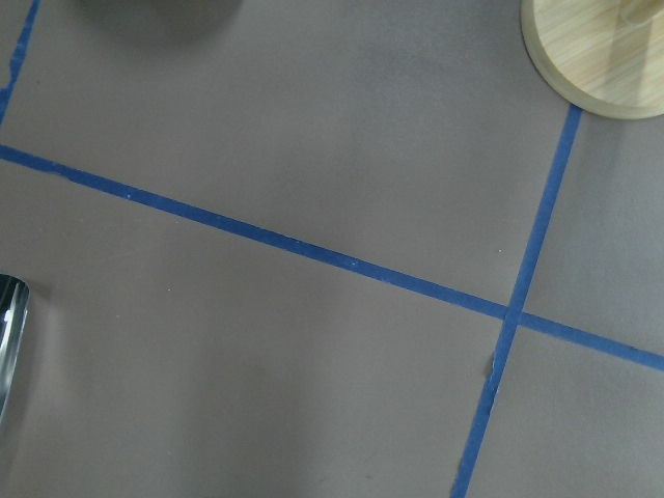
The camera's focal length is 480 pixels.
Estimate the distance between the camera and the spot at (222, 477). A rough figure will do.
around 339 millimetres
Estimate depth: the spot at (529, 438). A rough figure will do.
around 337 millimetres
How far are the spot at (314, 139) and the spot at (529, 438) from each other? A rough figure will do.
around 262 millimetres
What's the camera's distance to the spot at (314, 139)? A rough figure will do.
around 349 millimetres
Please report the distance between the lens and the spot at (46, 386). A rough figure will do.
around 342 millimetres
